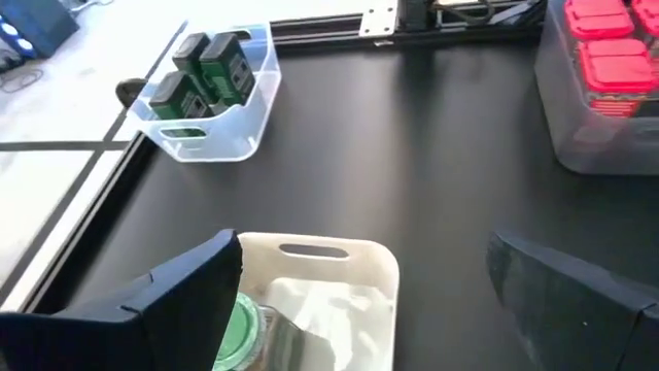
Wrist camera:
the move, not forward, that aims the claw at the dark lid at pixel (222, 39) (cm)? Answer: 15.5 left; 9.2 up
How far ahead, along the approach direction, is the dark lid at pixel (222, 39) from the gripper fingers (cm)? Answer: 38.0
